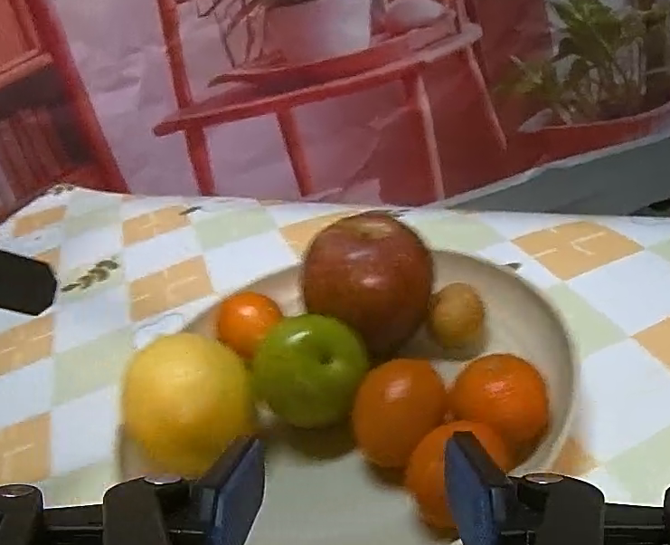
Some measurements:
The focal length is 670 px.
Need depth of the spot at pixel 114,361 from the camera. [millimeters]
371
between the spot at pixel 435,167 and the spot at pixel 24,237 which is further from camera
spot at pixel 435,167
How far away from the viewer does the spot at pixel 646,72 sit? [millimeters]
971
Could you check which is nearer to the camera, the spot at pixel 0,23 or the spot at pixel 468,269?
spot at pixel 468,269
